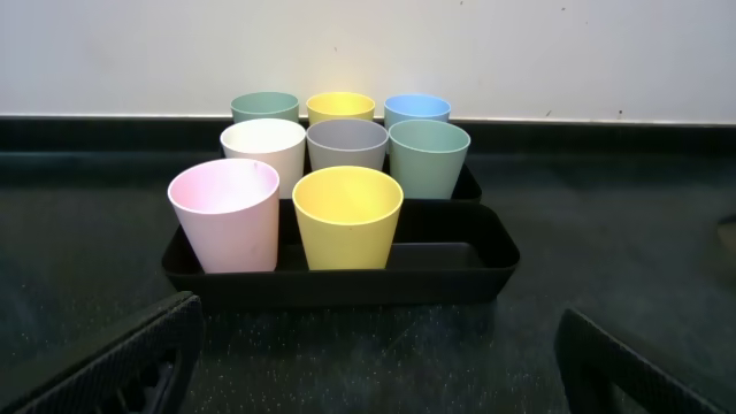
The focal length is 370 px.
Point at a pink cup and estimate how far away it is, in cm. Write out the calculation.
Position in the image: (223, 193)
Edges: (223, 159), (223, 271)
Size in the image = 271 - 159 = 112 px
True size ≈ 8.6 cm
Distance = focal length * true size / size in the image = 370 * 8.6 / 112 = 28.4 cm
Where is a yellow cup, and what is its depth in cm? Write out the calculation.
Position in the image: (349, 197)
Edges: (347, 166), (349, 268)
Size in the image = sqrt((349 - 347)^2 + (268 - 166)^2) = 102 px
True size ≈ 7.7 cm
Distance = focal length * true size / size in the image = 370 * 7.7 / 102 = 27.9 cm
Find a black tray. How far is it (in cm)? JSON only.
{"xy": [453, 259], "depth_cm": 33.6}
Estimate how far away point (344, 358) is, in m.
0.251
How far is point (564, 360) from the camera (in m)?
0.093
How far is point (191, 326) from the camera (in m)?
0.092
